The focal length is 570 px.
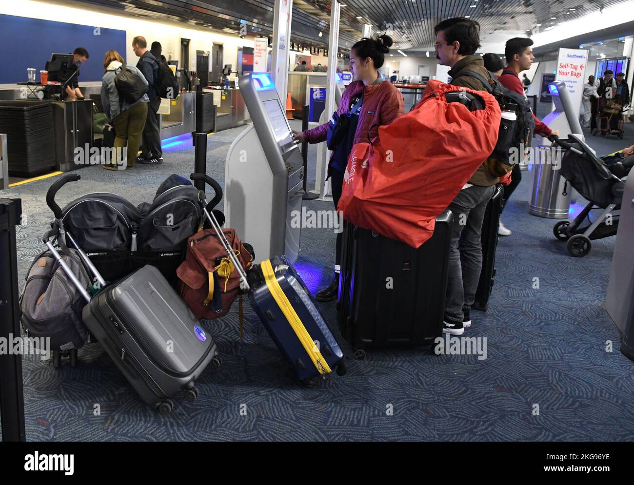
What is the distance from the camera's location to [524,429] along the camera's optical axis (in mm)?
2223

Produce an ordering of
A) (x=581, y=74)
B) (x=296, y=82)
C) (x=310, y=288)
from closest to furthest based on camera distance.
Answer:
(x=310, y=288)
(x=581, y=74)
(x=296, y=82)

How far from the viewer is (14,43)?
11156mm

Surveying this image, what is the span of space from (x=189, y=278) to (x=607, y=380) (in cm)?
196

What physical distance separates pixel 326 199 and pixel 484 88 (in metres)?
3.71

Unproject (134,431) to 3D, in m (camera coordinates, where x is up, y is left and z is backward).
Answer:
(-0.70, 0.67, -2.10)

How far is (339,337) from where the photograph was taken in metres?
2.96

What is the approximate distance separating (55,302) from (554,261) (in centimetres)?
358

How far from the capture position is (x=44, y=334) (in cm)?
223

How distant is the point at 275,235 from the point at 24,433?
203 centimetres

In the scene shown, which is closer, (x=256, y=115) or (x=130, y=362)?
(x=130, y=362)

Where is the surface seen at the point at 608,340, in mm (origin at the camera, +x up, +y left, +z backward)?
(-525, -1560, -3043)

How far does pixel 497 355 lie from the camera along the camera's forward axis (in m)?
2.84

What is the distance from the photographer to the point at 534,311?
3404 mm

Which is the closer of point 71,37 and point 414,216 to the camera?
point 414,216

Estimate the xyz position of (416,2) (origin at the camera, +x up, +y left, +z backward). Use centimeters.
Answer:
(784, -326, -1858)

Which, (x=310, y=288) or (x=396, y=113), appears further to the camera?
(x=310, y=288)

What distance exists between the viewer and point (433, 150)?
228 centimetres

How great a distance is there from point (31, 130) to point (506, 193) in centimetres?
493

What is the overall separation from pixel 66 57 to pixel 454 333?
22.6 feet

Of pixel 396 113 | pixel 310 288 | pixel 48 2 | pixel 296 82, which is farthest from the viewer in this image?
pixel 296 82

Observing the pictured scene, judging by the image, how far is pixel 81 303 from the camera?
2.30 meters

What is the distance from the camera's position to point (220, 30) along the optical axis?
19172 millimetres
